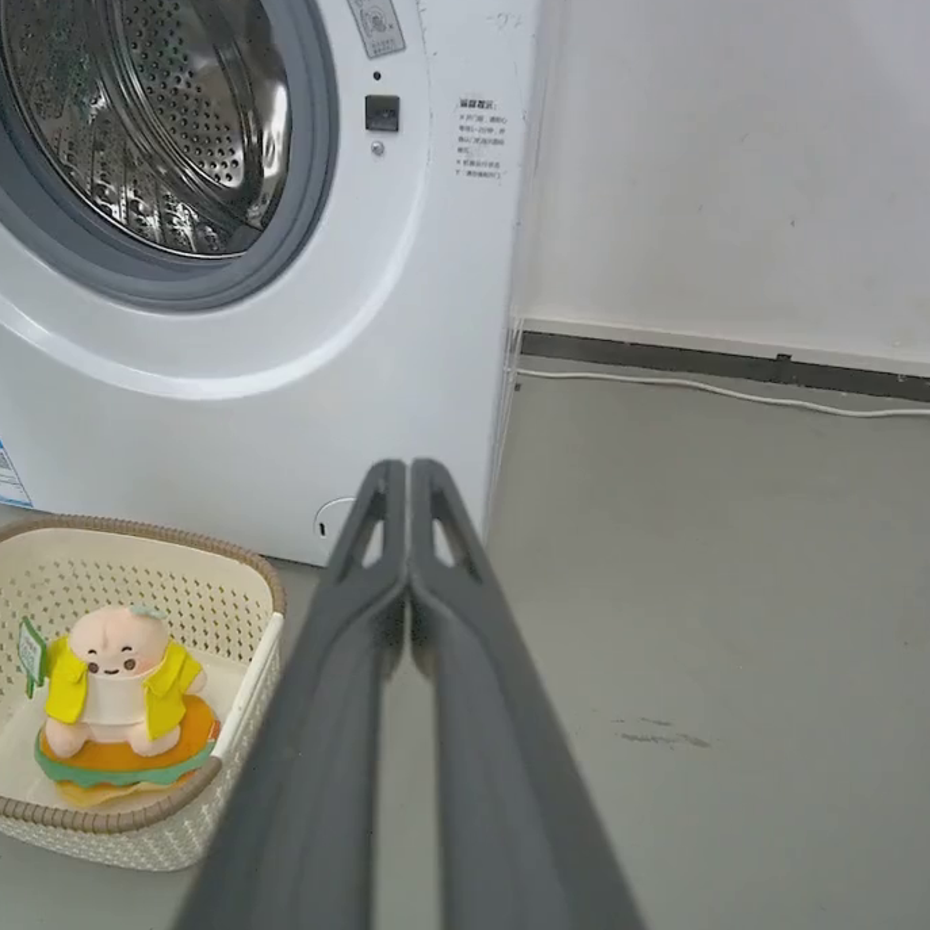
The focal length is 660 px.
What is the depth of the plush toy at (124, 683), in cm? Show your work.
Physical size ≈ 10.6 cm
Endpoints: (124, 607), (124, 743)
Size in the image = 743 - 607 = 136 px
Depth = focal length × physical size / size in the image = 660 × 10.6 / 136 = 51.4 cm
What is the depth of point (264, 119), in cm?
79.8
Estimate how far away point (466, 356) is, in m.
0.501
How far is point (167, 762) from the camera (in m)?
0.515
